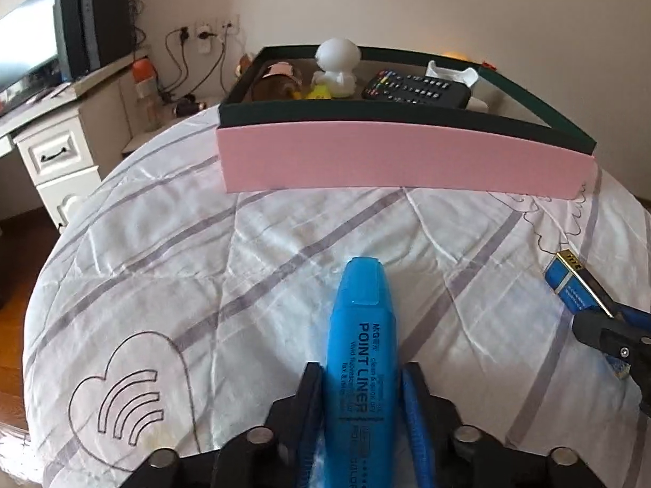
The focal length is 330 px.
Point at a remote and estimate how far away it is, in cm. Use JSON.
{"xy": [417, 89], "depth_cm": 24.9}
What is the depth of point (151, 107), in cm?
80.3
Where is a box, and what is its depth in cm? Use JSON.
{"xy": [404, 165], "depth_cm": 20.0}
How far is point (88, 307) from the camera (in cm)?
12.4
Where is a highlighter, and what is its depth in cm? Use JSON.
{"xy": [361, 391], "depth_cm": 10.1}
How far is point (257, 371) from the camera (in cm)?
11.8
